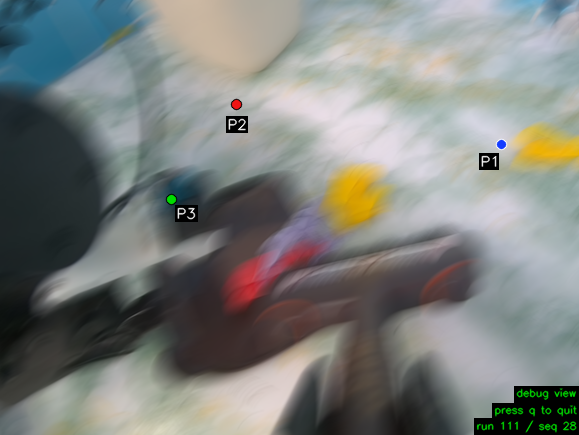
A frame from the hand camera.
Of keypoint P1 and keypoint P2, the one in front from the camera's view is keypoint P1.
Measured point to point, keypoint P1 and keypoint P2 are 0.34 meters apart.
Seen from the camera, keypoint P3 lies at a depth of 0.22 meters.
